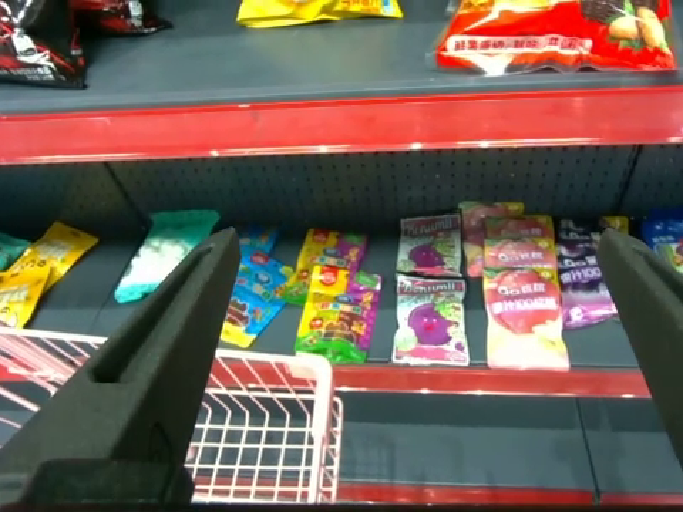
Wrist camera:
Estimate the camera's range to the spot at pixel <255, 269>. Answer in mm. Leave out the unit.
809
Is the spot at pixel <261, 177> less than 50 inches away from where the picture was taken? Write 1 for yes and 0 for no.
1
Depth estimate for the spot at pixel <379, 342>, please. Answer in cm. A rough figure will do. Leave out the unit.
68
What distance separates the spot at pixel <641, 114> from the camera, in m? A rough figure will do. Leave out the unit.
0.32
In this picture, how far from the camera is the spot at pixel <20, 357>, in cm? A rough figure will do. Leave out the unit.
61
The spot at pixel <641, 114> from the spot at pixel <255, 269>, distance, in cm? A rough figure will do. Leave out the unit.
62
